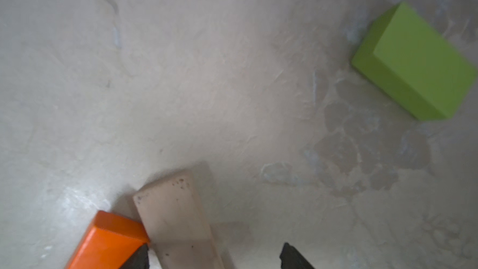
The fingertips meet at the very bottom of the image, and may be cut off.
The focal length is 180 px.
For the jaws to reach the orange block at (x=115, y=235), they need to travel 51mm left, 15mm up and 1mm forward.
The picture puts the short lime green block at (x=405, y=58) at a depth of 97mm.
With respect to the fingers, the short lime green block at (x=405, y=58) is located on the right.
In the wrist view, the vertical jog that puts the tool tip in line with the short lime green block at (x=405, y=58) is 89mm up.
